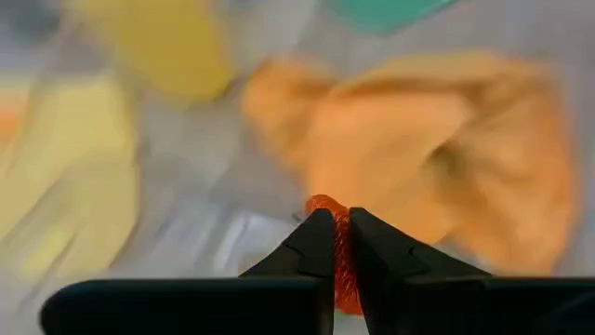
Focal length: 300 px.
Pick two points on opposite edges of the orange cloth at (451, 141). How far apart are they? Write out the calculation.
Actual span ≈ 25.7 cm
Edge pixels: (265, 64), (576, 193)
Apparent span = √((576 − 265)² + (193 − 64)²) = 337 px
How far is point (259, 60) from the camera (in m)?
0.25
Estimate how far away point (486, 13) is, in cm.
27.0
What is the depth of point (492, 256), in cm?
19.5
